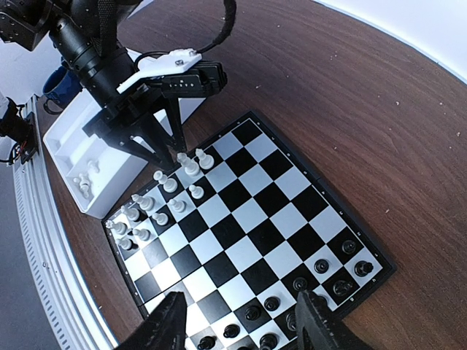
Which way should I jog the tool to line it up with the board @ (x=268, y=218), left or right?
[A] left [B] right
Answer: [B] right
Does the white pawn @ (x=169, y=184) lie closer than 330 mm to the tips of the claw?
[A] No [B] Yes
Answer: [B] Yes
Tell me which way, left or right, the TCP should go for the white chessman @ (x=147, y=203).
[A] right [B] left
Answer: [B] left
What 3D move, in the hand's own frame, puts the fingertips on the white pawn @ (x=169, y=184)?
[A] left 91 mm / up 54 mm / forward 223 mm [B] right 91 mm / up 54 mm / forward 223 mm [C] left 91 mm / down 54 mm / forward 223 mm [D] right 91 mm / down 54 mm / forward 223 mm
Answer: [C] left 91 mm / down 54 mm / forward 223 mm
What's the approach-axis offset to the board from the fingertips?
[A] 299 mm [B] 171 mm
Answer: [B] 171 mm
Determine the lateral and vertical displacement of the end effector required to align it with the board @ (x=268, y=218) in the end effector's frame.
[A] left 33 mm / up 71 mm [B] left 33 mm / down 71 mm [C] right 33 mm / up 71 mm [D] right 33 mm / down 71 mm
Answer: [D] right 33 mm / down 71 mm
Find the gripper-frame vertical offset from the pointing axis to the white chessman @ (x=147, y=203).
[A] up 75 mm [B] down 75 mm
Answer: [B] down 75 mm
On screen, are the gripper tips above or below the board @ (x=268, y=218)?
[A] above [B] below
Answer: [B] below
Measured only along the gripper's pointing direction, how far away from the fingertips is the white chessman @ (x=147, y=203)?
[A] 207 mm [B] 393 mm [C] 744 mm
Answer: [A] 207 mm
